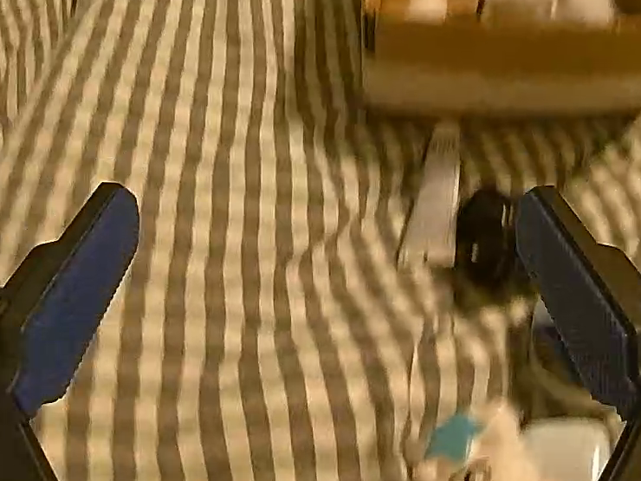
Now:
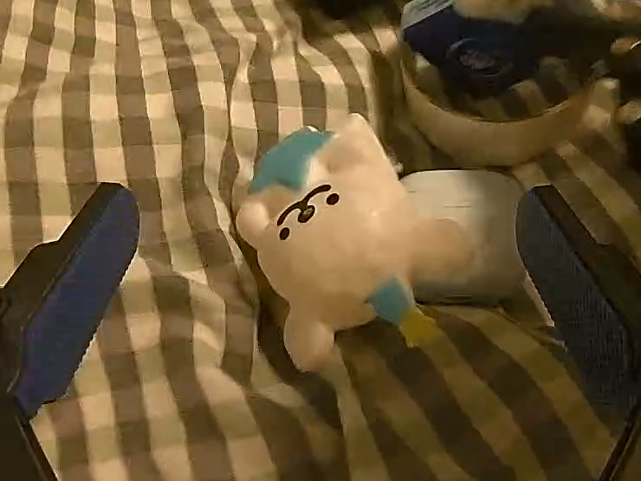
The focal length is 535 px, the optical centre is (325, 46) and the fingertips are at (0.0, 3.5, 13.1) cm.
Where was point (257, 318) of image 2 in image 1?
out of view
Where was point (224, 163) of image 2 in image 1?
[404, 432]
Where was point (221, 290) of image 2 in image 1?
out of view
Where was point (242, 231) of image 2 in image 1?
[417, 480]
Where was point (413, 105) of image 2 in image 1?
[536, 373]
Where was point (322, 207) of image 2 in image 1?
out of view
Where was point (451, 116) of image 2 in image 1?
[564, 387]
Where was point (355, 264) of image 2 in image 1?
out of view
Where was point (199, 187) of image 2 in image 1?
[390, 454]
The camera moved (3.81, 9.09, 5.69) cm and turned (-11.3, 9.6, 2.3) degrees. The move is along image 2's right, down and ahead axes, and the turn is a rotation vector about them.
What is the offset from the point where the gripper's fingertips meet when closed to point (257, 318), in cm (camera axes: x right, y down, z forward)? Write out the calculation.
Match in image 1: out of view, so can't triangulate
Estimated depth ≈ 13.2 cm
Right of the camera ≈ -1.9 cm
Down from the camera ≈ 7.4 cm
From the fingertips = (right, down, depth) - fingertips = (-1.9, 7.4, 13.2) - (0.0, 3.5, 13.1) = (-1.9, 3.9, 0.1) cm
If I closed now, would that point be between the fingertips? no
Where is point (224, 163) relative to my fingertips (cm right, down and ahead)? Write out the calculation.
Match in image 1: (404, 432)
Lens distortion: too large to triangulate
Estimated depth ≈ 16.4 cm
Right of the camera ≈ -3.2 cm
Down from the camera ≈ 3.7 cm
From the fingertips = (right, down, depth) - fingertips = (-3.2, 3.7, 16.4) - (0.0, 3.5, 13.1) = (-3.2, 0.2, 3.3) cm
If I closed now, would that point be between the fingertips? no
